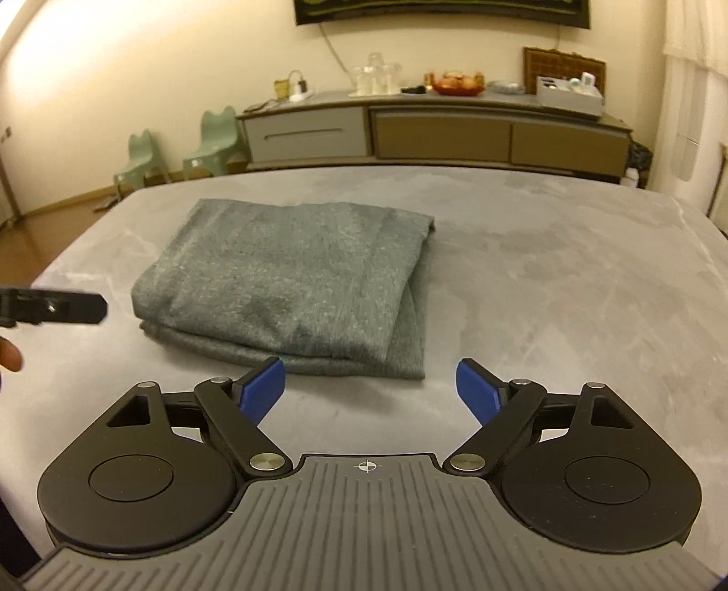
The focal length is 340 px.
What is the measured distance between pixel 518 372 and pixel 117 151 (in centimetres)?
317.0

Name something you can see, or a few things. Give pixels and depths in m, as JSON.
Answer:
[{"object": "grey marbled table", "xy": [568, 291], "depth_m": 0.295}, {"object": "long sideboard", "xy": [432, 132], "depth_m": 1.283}]

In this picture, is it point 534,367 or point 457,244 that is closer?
point 534,367

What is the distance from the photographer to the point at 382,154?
139.9 cm

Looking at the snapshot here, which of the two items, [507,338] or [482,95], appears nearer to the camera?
[507,338]

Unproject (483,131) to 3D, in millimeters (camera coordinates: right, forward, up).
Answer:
(452, 1226, 671)

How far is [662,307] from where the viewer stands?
260 millimetres

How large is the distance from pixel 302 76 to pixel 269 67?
0.740ft

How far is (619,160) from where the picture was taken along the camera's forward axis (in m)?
1.113

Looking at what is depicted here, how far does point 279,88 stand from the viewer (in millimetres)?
1541

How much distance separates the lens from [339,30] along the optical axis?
1343mm

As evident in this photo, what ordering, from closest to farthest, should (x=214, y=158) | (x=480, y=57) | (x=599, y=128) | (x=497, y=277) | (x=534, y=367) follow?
(x=534, y=367)
(x=497, y=277)
(x=599, y=128)
(x=480, y=57)
(x=214, y=158)

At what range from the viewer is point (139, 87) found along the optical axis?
5.514ft

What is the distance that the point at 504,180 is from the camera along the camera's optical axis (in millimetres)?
492

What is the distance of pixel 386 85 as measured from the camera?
4.328ft

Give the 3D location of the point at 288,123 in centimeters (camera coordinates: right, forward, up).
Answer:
(-40.1, 142.2, 80.6)

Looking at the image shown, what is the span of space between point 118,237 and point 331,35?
60.10 inches

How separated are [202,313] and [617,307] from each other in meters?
0.384
